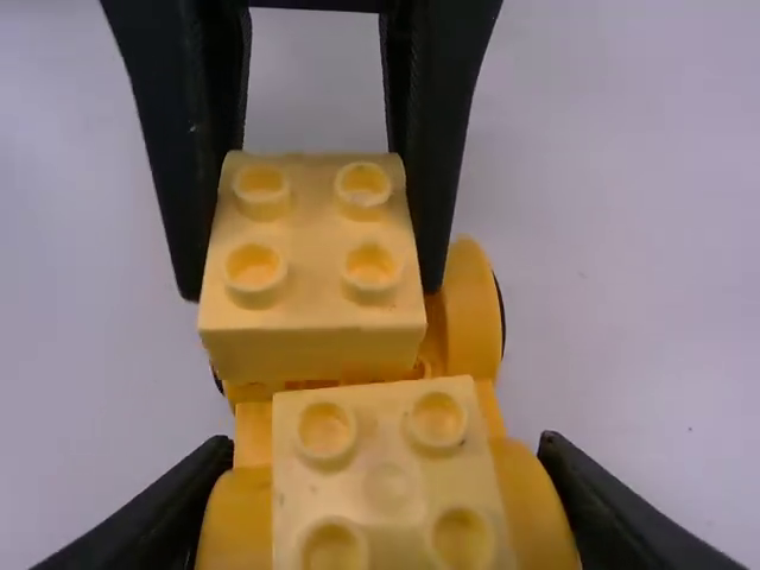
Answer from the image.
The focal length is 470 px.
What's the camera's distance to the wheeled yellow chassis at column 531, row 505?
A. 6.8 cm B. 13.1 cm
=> A
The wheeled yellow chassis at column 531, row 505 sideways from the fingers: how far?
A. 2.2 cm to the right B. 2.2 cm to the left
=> A
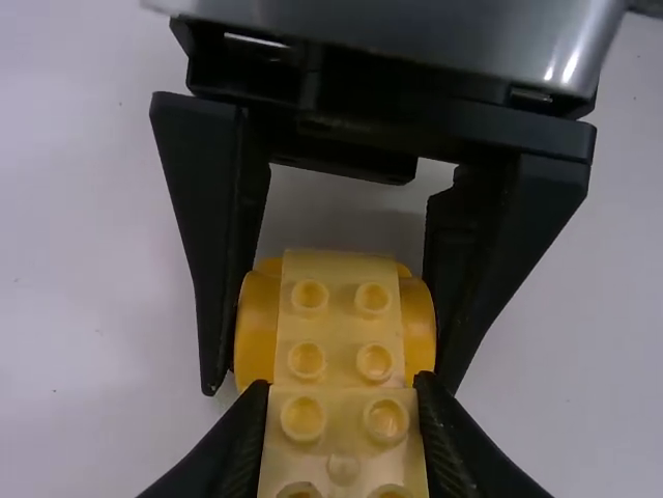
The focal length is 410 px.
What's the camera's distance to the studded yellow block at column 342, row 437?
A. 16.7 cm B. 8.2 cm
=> B
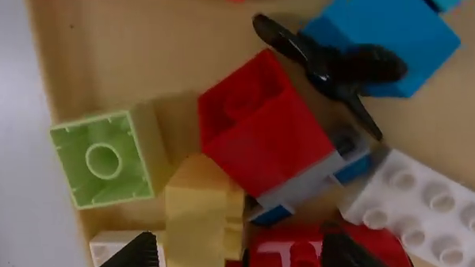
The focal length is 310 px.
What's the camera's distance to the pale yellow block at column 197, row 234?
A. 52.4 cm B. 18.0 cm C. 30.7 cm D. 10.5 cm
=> D
